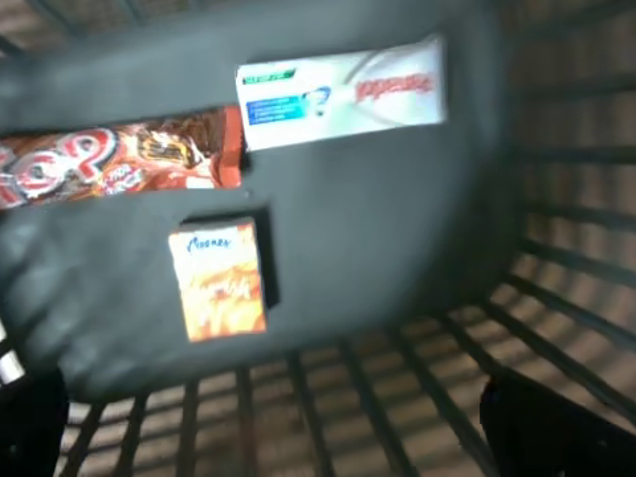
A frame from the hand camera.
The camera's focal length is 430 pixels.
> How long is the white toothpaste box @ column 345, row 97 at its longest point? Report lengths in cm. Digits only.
12.2
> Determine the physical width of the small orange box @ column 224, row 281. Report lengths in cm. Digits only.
5.1
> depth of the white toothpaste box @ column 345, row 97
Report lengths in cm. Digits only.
25.1
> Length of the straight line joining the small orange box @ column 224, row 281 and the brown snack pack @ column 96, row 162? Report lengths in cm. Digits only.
10.6
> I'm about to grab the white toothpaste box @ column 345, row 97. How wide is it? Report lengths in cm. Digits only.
4.7
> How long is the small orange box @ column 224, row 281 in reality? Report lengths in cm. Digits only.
7.3
